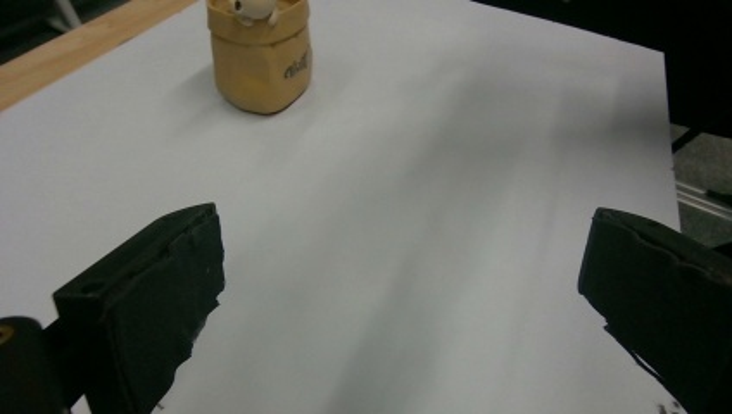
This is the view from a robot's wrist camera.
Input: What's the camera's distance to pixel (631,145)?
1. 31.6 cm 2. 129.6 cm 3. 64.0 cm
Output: 1
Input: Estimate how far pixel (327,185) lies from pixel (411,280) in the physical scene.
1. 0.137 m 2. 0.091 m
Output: 2
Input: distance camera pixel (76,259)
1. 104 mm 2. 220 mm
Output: 2
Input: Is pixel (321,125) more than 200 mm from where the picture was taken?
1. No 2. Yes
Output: 2
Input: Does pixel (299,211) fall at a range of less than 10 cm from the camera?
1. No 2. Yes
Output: 1
